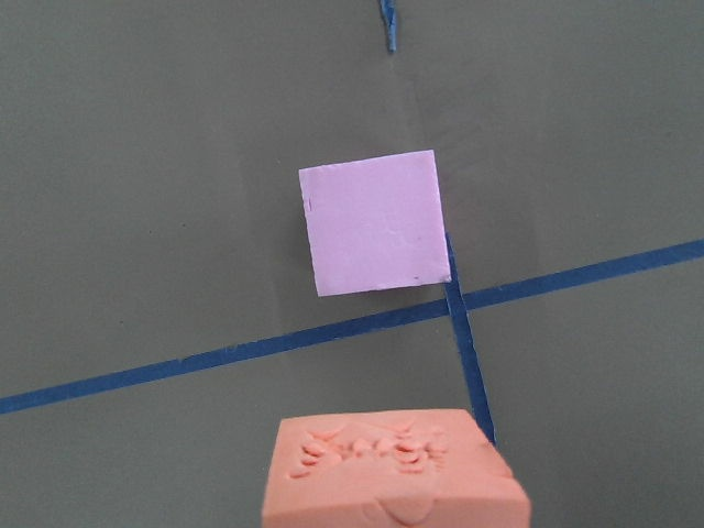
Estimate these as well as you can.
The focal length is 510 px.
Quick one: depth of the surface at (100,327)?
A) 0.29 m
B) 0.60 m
A)
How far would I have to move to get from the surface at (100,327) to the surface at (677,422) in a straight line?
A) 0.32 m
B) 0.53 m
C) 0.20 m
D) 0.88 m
A)
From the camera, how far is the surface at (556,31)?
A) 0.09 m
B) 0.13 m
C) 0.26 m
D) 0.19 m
C)
